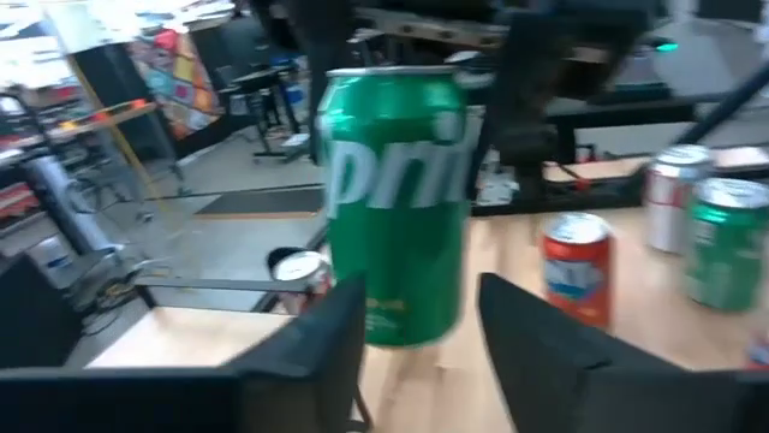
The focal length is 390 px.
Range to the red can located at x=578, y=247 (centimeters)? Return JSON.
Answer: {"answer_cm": 35.4}
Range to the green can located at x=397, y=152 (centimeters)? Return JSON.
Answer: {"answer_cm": 14.1}
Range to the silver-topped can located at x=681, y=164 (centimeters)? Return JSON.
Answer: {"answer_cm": 43.1}
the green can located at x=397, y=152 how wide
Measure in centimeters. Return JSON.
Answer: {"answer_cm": 5.7}
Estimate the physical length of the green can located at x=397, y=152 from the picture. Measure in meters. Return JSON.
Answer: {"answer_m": 0.113}
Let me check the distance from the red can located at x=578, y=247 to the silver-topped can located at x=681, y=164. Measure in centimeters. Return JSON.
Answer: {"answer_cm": 19.4}
